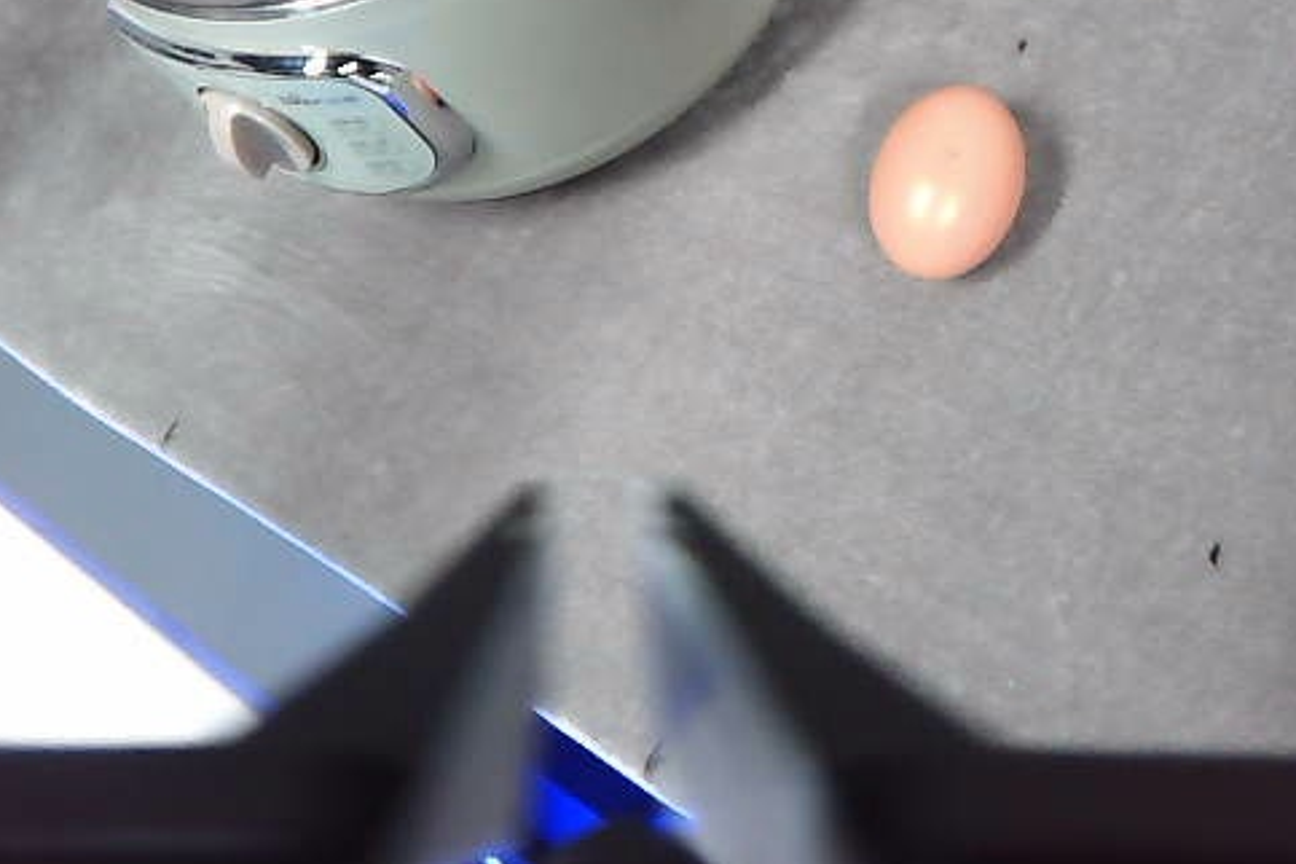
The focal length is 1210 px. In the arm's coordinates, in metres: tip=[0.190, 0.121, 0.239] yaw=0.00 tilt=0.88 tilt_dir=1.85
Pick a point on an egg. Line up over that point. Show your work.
Egg: pixel (948, 183)
Spot straight below the gripper: (853, 735)
Gap right in the picture ≈ 0.043 m
Gap up in the picture ≈ 0.143 m
Picture right, in the arm's axes = (cos(yaw), sin(yaw)) = (cos(0.00), sin(0.00)) = (1.000, 0.000)
Picture up, in the arm's axes = (-sin(yaw), cos(yaw)) = (0.000, 1.000)
Move = gap right * picture right + gap up * picture up = 0.043 * (1.000, 0.000) + 0.143 * (0.000, 1.000) = (0.043, 0.143) m
Target = tip + move = (0.190, 0.121) + (0.043, 0.143) = (0.233, 0.264) m
Length of the move = sqrt(0.043^2 + 0.143^2) = 0.149 m
Lined up already (within 0.02 m)? 0.149 >= 0.02, so no
